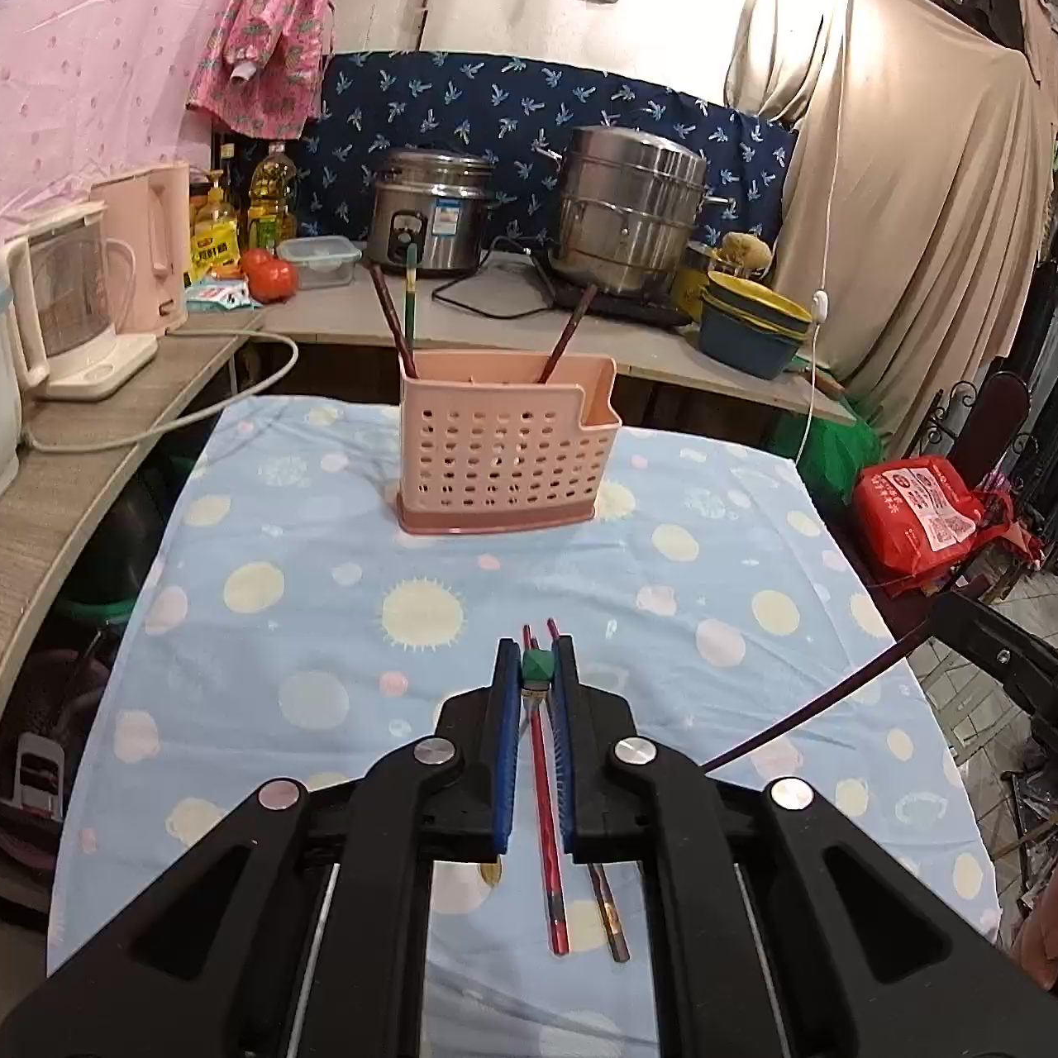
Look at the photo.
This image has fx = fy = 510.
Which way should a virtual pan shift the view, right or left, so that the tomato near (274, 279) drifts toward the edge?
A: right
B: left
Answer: A
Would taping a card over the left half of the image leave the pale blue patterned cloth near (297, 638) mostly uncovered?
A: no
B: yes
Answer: A
